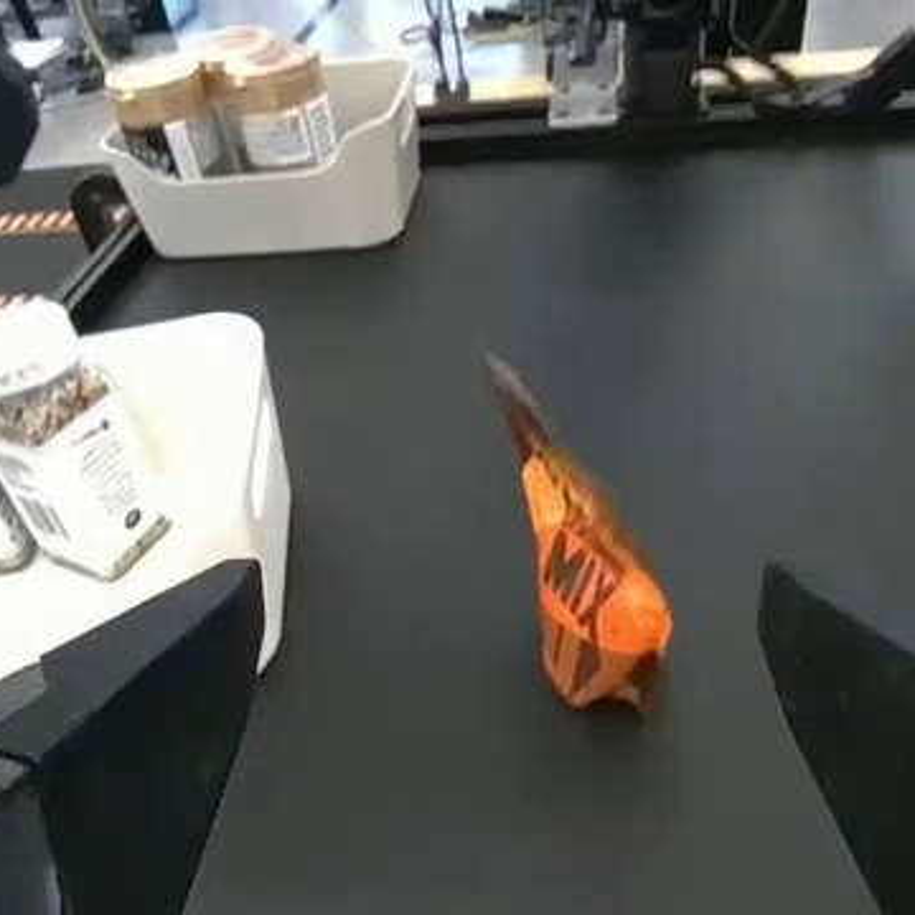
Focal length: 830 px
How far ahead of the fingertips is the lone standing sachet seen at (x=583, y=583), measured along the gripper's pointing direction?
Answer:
13.2cm
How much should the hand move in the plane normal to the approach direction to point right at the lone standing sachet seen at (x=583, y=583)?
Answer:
Right 3.5cm / down 6.7cm
